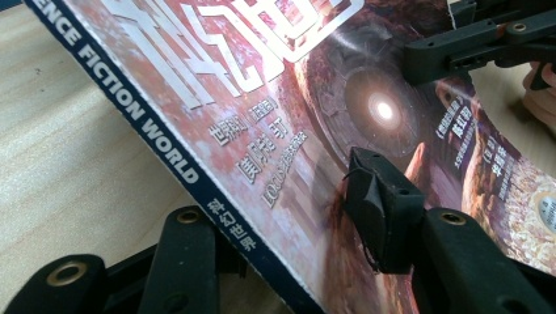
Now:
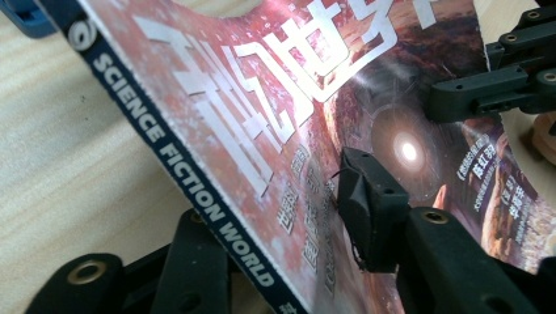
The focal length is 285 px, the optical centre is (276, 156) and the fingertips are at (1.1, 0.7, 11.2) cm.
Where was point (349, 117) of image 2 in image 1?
[321, 76]
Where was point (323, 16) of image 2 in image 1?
out of view
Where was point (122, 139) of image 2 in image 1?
[79, 109]
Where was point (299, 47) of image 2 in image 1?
[268, 12]
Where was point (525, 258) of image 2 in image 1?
[508, 213]
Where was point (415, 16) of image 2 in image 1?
out of view
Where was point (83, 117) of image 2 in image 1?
[39, 88]
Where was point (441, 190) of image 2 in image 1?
[419, 147]
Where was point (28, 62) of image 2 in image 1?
out of view
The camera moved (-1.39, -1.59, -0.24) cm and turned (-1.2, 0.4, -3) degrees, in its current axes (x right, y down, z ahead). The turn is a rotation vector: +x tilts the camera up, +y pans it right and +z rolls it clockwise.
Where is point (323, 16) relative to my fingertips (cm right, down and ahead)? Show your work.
Match in image 1: out of view, so can't triangulate
Estimated depth ≈ 14.1 cm
Right of the camera = (x - centre x) · depth / focal length = (323 - 276) · 14.1 / 285 = 2.3 cm
Down from the camera = (y - centre y) · depth / focal length = (16 - 156) · 14.1 / 285 = -6.9 cm
From the fingertips = (right, down, depth) - fingertips = (2.3, -6.9, 14.1) - (1.1, 0.7, 11.2) = (1.2, -7.6, 2.9) cm
Between the fingers? no
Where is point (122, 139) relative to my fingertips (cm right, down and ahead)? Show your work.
Match in image 1: (79, 109)
Lens distortion: small
Without the rotation = (79, 109) rotated by (1.2, -0.4, 3) degrees = (78, 92)
Parallax in y = 92 - 139 = -47 px
Pixels from centre = 92 - 156 = -64 px
Depth = (focal length · move down - pixels from centre · move ahead) / parallax = (285 · (-1.59) - (-64) · (-0.24)) / (-47) = (-453.15 - 15.36) / (-47) = -468.51 / (-47) = 10.0 cm
Right of the camera = (x - centre x) · depth / focal length = (122 - 276) · 10.0 / 285 = -5.4 cm
Down from the camera = (y - centre y) · depth / focal length = (139 - 156) · 10.0 / 285 = -0.6 cm
From the fingertips = (right, down, depth) - fingertips = (-5.4, -0.6, 10.0) - (1.1, 0.7, 11.2) = (-6.5, -1.3, -1.2) cm
Between the fingers? no
